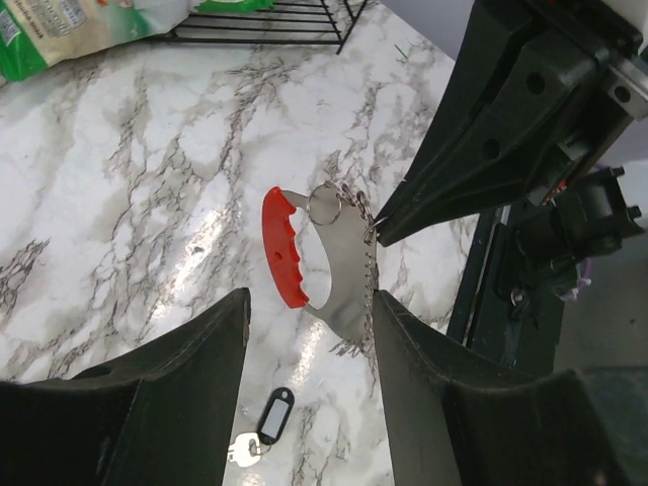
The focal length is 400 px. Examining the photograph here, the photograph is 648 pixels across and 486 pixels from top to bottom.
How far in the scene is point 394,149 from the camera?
512 millimetres

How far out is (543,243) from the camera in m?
0.496

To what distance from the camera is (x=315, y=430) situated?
1.162 feet

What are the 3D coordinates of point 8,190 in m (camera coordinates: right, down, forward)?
(-0.260, -0.046, 0.320)

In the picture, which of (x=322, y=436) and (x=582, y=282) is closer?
(x=322, y=436)

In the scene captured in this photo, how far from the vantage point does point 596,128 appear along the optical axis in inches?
6.44

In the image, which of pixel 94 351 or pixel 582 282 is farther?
pixel 582 282

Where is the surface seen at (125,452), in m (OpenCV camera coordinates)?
(-0.031, 0.031, 0.060)

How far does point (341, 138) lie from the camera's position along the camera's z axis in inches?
18.96

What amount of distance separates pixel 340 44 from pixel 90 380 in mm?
542

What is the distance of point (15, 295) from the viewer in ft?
0.979

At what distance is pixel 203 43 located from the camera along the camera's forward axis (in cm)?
43.9

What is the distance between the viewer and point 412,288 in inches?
17.68

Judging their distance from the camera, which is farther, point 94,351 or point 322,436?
point 322,436

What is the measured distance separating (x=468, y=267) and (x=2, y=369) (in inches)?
18.45

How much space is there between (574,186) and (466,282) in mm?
161

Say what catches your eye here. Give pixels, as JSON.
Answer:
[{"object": "keyring", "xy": [325, 205]}]

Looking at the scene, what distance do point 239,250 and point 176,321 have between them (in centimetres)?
8.7
